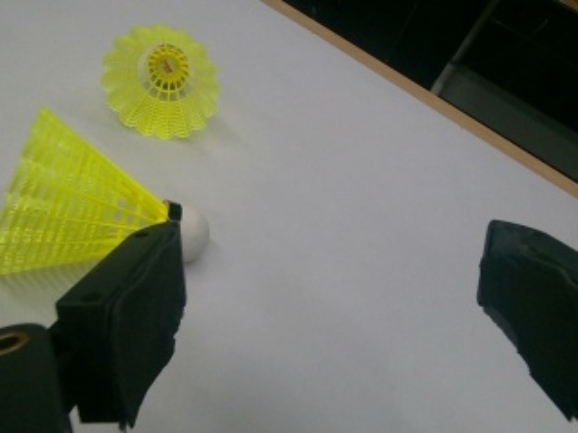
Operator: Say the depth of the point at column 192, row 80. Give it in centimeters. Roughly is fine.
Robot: 26 cm.
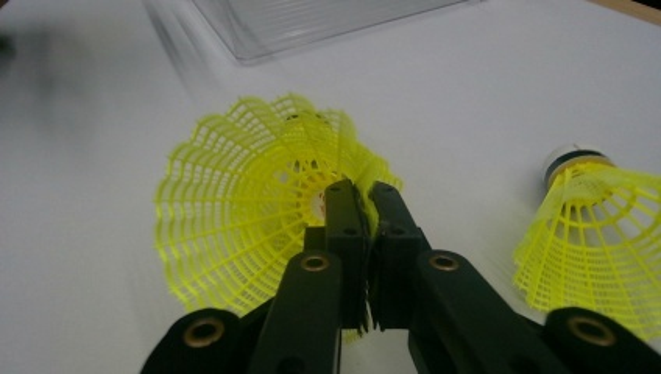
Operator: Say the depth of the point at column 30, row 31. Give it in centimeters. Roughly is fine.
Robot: 27 cm.
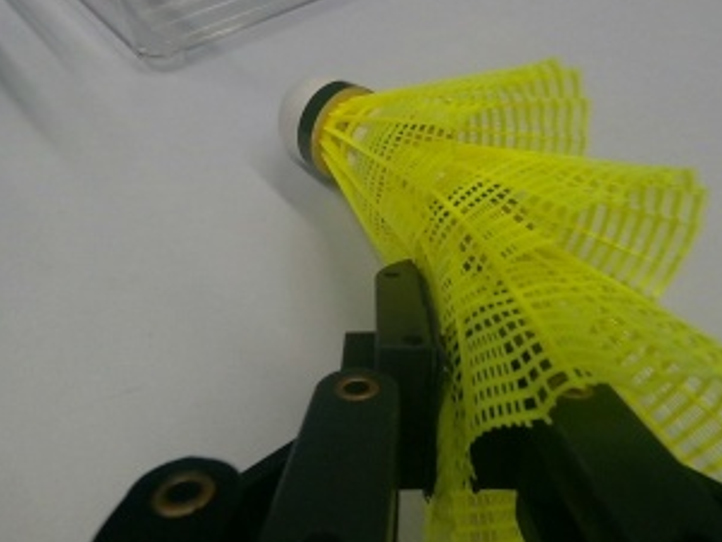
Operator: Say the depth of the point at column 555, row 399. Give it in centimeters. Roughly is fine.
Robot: 7 cm.
